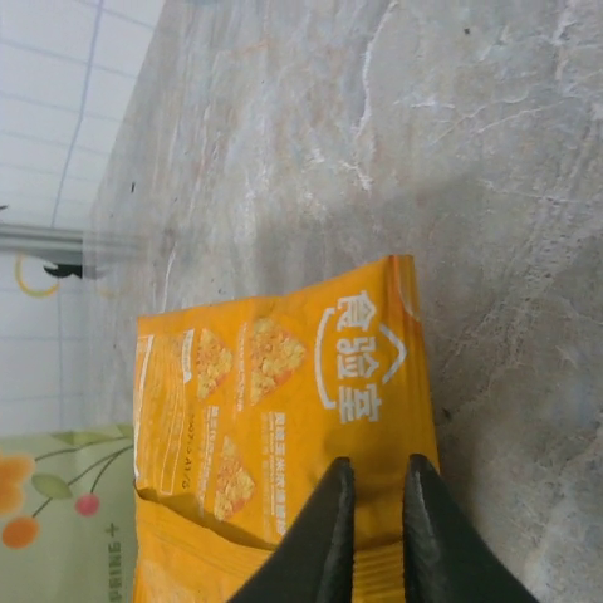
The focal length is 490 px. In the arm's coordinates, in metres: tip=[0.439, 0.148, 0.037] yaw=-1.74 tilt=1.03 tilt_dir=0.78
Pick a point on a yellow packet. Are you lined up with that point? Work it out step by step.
Yellow packet: pixel (259, 390)
Where the gripper would land if lowered vertically: (379, 481)
Error right in the picture: about -0.036 m
Error up in the picture: about 0.015 m
Picture right, in the arm's axes = (cos(yaw), sin(yaw)) = (cos(-1.74), sin(-1.74)) = (-0.168, -0.986)
Picture up, in the arm's axes = (-sin(yaw), cos(yaw)) = (0.986, -0.168)
Move = error right * picture right + error up * picture up = -0.036 * (-0.168, -0.986) + 0.015 * (0.986, -0.168) = (0.021, 0.033) m
Target = tip + move = (0.439, 0.148) + (0.021, 0.033) = (0.460, 0.181) m
Length of the move = sqrt(0.021^2 + 0.033^2) = 0.039 m
Lined up (within 0.02 m)? 0.039 >= 0.02, so no
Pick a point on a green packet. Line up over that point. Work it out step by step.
Green packet: pixel (47, 499)
Where the gripper would land if lowered vertically: (379, 481)
Error right in the picture: about -0.268 m
Error up in the picture: about -0.067 m
Picture right, in the arm's axes = (cos(yaw), sin(yaw)) = (cos(-1.74), sin(-1.74)) = (-0.168, -0.986)
Picture up, in the arm's axes = (-sin(yaw), cos(yaw)) = (0.986, -0.168)
Move = error right * picture right + error up * picture up = -0.268 * (-0.168, -0.986) + (-0.067) * (0.986, -0.168) = (-0.021, 0.276) m
Target = tip + move = (0.439, 0.148) + (-0.021, 0.276) = (0.418, 0.424) m
Length of the move = sqrt((-0.021)^2 + 0.276^2) = 0.277 m
Already lined up (within 0.02 m)? 0.277 >= 0.02, so no
